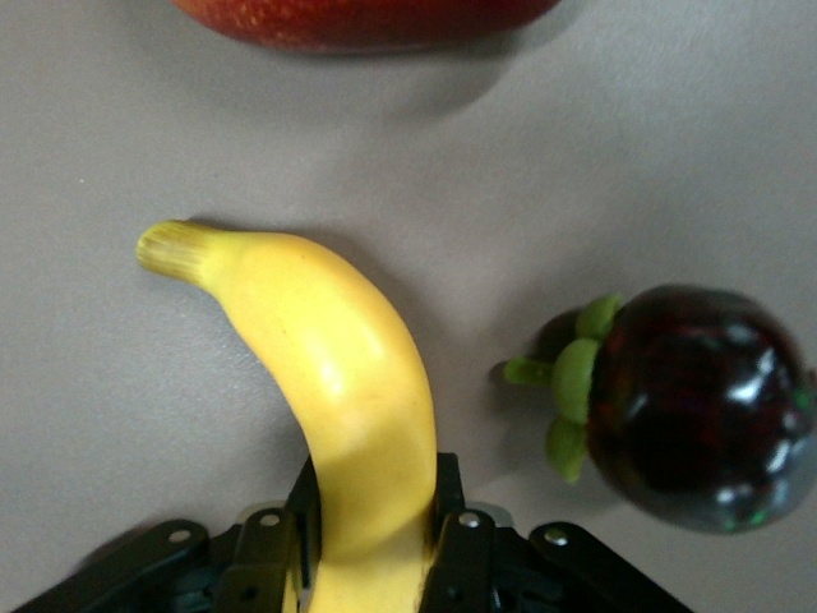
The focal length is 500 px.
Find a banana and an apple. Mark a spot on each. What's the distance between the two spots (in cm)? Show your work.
Banana: at (327, 335), depth ≈ 12.9 cm
Apple: at (322, 26), depth ≈ 11.8 cm
Gap in the image plane ≈ 7.5 cm
Depth gap = 12.9 - 11.8 = 1.1 cm
Distance = sqrt(gap in the image plane^2 + depth gap^2) = sqrt(7.5^2 + 1.1^2) = 7.6 cm
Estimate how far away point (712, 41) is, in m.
0.146
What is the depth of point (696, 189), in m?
0.153
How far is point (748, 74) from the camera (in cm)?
14.7
